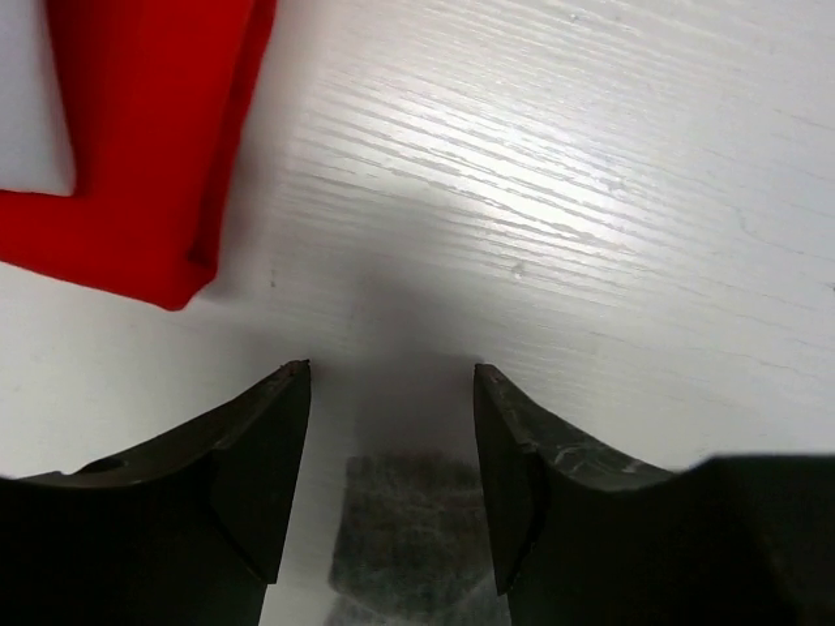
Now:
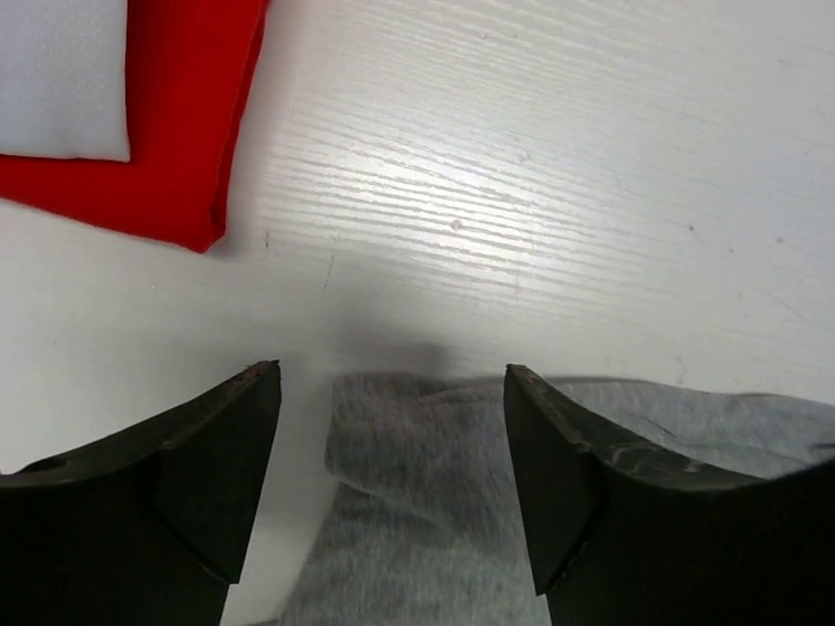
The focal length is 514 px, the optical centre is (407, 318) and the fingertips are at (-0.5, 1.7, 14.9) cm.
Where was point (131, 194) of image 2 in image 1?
[77, 237]
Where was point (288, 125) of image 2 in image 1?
[306, 132]
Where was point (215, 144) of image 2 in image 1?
[195, 170]
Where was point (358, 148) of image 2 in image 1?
[394, 164]
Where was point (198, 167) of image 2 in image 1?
[171, 202]
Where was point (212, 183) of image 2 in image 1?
[189, 220]
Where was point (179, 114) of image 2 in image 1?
[142, 129]
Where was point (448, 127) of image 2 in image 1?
[516, 141]
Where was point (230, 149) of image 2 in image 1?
[222, 168]
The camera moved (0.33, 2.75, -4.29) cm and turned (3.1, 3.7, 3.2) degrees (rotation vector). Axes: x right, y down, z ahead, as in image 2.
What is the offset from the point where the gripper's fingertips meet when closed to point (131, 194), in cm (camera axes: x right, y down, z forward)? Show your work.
In image 1: (77, 237)
Lens distortion: small
With the camera's turn undone = (77, 237) rotated by (-3.1, -3.7, -3.2) degrees = (27, 282)
Shift in x = 27 - 131 = -104 px
Pixels from centre = 27 - 407 = -380 px
Depth = (focal length * move right - pixels from centre * move ahead) / shift = (514 * 0.33 - (-380) * (-4.29)) / (-104) = (169.62 - 1630.2) / (-104) = -1460.58 / (-104) = 14.0 cm
Right of the camera = (x - centre x) * depth / focal length = (131 - 407) * 14.0 / 514 = -7.5 cm
Down from the camera = (y - centre y) * depth / focal length = (194 - 318) * 14.0 / 514 = -3.4 cm
From the fingertips = (right, down, depth) - fingertips = (-7.5, -3.4, 14.0) - (-0.5, 1.7, 14.9) = (-7.0, -5.1, -0.9) cm
Would closing now pinch that exact spot? no
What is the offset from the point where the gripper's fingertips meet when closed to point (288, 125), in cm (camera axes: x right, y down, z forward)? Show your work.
In image 1: (306, 132)
Lens distortion: small
With the camera's turn undone = (306, 132) rotated by (-3.1, -3.7, -3.2) degrees = (264, 167)
Shift in y = 167 - 125 = 42 px
Pixels from centre = 167 - 318 = -151 px
Depth = (focal length * move down - pixels from centre * move ahead) / shift = (514 * 2.75 - (-151) * (-4.29)) / 42 = (1413.5 - 647.79) / 42 = 765.71 / 42 = 18.2 cm
Right of the camera = (x - centre x) * depth / focal length = (288 - 407) * 18.2 / 514 = -4.2 cm
Down from the camera = (y - centre y) * depth / focal length = (125 - 318) * 18.2 / 514 = -6.8 cm
From the fingertips = (right, down, depth) - fingertips = (-4.2, -6.8, 18.2) - (-0.5, 1.7, 14.9) = (-3.7, -8.5, 3.3) cm
Would closing now pinch that exact spot? no
